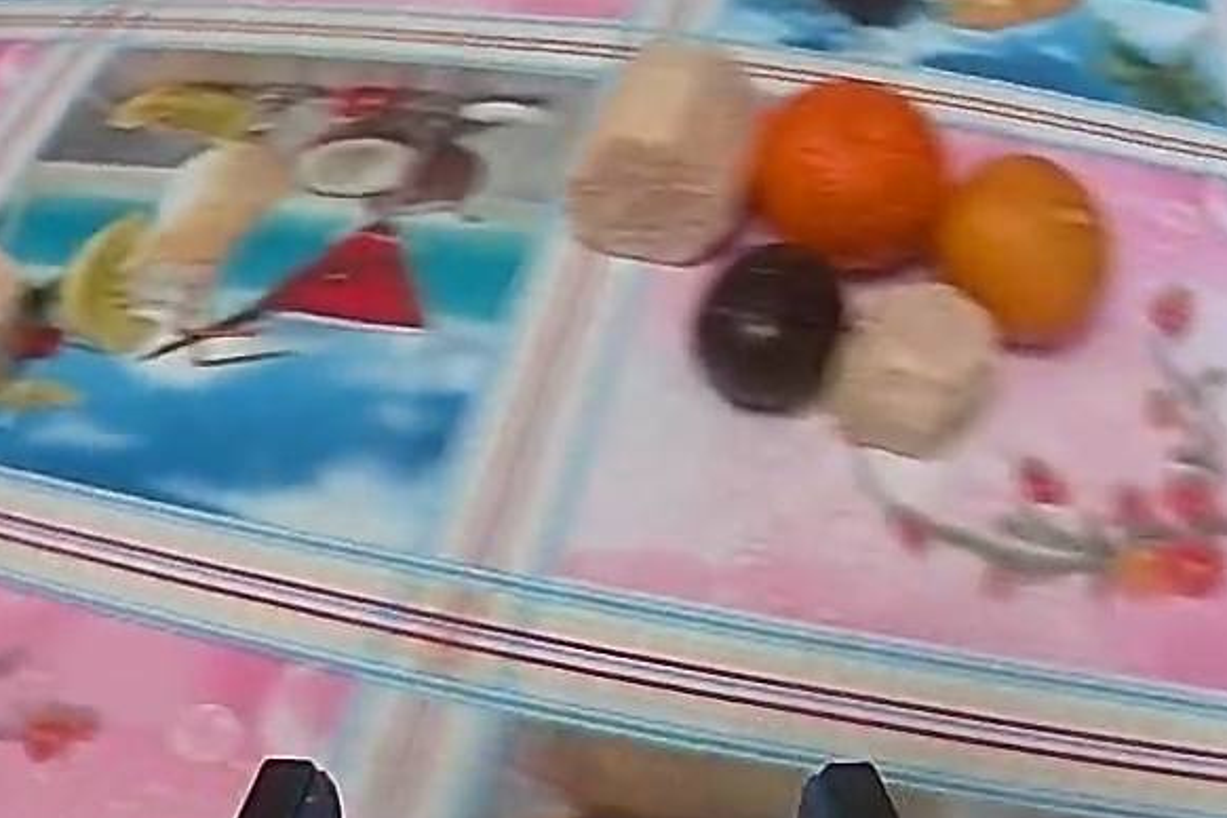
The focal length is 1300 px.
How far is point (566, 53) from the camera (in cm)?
28.5
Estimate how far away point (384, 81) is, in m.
0.281
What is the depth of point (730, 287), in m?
0.210
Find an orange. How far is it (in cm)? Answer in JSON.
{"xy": [852, 178], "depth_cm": 21.6}
